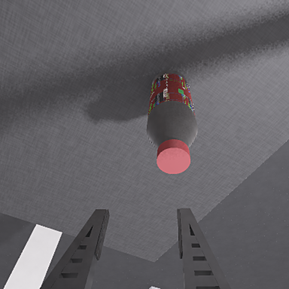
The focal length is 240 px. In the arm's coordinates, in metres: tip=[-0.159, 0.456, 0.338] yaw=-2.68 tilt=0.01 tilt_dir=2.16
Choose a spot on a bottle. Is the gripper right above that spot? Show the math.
Bottle: pixel (171, 121)
Where the gripper would land: (157, 52)
Error right in the image ≈ 0.016 m
Error up in the image ≈ -0.030 m
Image right, in the arm's axes = (cos(yaw), sin(yaw)) = (cos(-2.68), sin(-2.68)) = (-0.895, -0.445)
Image up, in the arm's axes = (-sin(yaw), cos(yaw)) = (0.445, -0.895)
Move = error right · image right + error up · image up = 0.016 · (-0.895, -0.445) + (-0.030) · (0.445, -0.895) = (-0.028, 0.020) m
Goal = tip + move = (-0.159, 0.456) + (-0.028, 0.020) = (-0.187, 0.476) m
Length of the move = √((-0.028)² + 0.020²) = 0.034 m
Lined up (within 0.02 m)? 0.034 ≥ 0.02, so no
